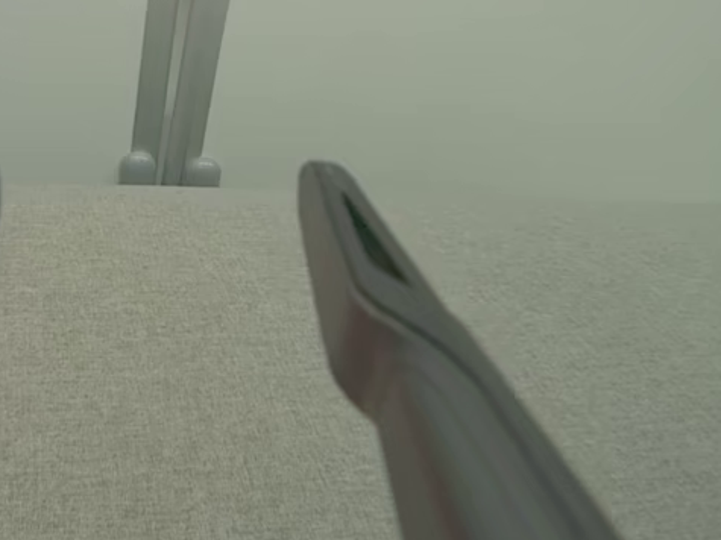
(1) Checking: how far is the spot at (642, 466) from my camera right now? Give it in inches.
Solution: Around 14.1 inches.
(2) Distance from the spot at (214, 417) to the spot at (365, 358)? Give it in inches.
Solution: Around 9.0 inches.
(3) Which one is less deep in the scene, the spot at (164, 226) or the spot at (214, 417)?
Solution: The spot at (214, 417).
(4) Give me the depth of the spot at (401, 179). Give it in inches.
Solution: Around 36.5 inches.
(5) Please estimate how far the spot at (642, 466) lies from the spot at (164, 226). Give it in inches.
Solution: Around 9.8 inches.
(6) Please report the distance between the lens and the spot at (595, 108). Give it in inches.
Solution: Around 38.6 inches.
